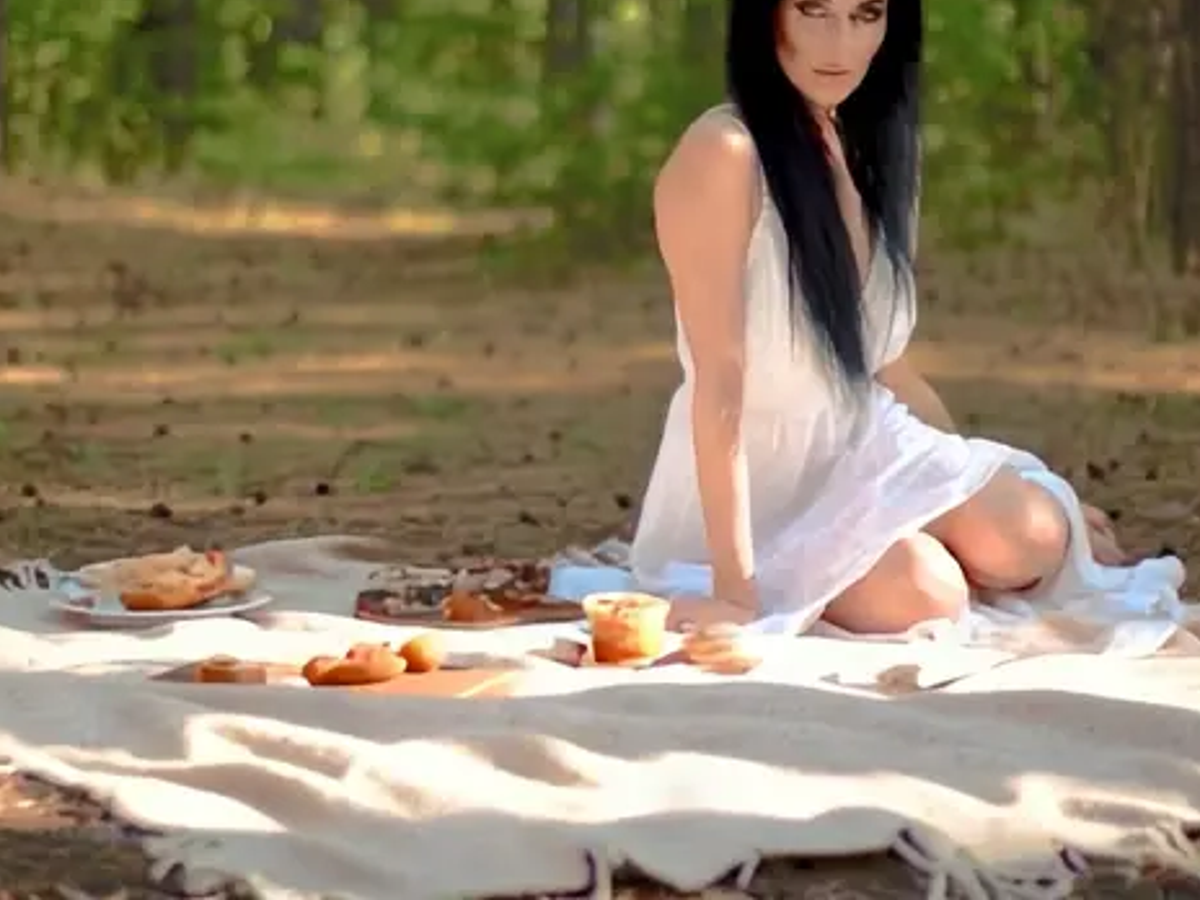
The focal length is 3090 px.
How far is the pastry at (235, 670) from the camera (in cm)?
534.8
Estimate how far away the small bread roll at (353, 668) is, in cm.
530.9
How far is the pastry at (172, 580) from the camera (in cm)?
612.9
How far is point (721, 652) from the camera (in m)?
5.445
